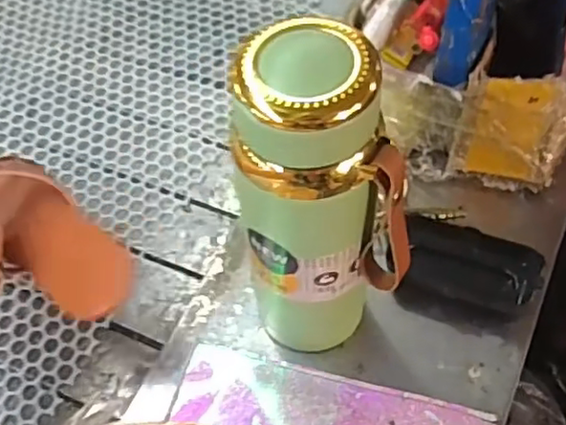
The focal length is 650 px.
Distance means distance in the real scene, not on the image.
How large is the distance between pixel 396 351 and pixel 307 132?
228mm

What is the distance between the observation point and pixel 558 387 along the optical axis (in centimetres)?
119.4

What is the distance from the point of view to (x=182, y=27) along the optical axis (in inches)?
28.56

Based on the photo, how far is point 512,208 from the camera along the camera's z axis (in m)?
0.533

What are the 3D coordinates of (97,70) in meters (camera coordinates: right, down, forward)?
(-0.190, -0.142, 0.688)

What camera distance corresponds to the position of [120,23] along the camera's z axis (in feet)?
2.408

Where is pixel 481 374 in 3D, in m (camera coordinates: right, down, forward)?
(0.140, 0.116, 0.447)

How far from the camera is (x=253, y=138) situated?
303mm

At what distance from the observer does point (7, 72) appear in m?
0.695

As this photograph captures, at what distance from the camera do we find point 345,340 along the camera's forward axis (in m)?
0.467

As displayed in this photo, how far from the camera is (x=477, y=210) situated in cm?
53.4

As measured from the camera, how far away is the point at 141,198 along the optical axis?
0.583 metres

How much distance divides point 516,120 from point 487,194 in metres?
0.075

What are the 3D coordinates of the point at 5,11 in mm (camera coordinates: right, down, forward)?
(-313, -222, 763)
